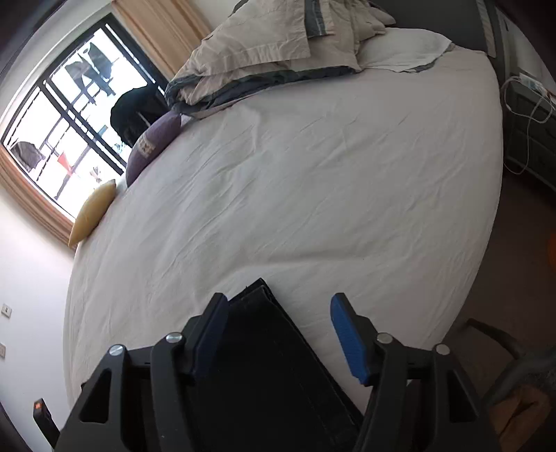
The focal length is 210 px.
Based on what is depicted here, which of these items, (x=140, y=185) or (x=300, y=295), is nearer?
(x=300, y=295)

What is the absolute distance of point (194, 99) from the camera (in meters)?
0.725

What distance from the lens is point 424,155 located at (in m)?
0.187

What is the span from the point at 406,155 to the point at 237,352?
269 millimetres

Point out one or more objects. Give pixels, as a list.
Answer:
- window (69,115)
- yellow cushion (92,214)

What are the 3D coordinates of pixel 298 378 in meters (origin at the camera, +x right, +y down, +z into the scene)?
(0.015, 0.102, 0.134)

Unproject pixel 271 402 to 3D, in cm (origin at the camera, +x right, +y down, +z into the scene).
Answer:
(-0.5, 12.5, 13.0)

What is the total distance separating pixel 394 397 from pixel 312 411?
0.340 feet

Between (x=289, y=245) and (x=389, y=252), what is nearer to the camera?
(x=389, y=252)

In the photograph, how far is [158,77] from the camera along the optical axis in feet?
4.781

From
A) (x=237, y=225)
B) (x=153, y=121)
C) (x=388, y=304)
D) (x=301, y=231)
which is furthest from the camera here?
(x=153, y=121)

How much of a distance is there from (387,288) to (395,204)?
0.267 ft

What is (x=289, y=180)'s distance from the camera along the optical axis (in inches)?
10.40

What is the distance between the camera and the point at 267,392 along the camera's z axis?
0.137 meters

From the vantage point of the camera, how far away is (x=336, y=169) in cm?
23.6

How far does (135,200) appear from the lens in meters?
0.568

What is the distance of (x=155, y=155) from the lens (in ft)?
2.512

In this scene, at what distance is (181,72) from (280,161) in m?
0.787
